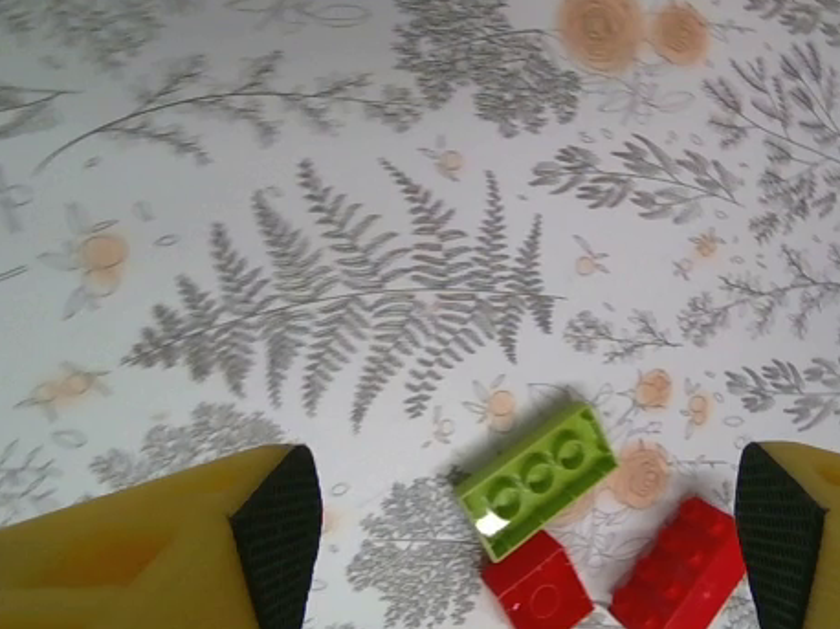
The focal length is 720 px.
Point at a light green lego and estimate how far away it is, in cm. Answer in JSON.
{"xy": [538, 479], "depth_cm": 28.7}
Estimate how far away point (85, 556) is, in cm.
6.9
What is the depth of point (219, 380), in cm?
24.7
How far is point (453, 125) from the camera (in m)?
0.283
